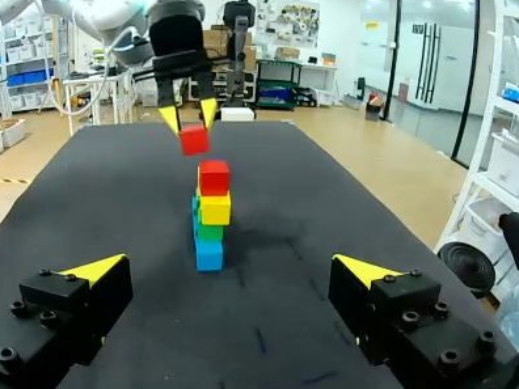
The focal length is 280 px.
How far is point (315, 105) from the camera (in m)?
4.579
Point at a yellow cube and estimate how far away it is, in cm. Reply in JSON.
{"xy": [215, 207], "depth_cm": 29.4}
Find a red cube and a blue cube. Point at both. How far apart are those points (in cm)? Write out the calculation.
Red cube: at (212, 170), depth: about 29.7 cm
Blue cube: at (210, 250), depth: about 30.7 cm
Difference across the image: about 9.3 cm
Depth difference = 30.7 - 29.7 = 1.0 cm
Distance = sqrt(difference across the image^2 + depth difference^2) = sqrt(9.3^2 + 1.0^2) = 9.4 cm
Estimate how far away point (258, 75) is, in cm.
422.6
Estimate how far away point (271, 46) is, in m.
4.402
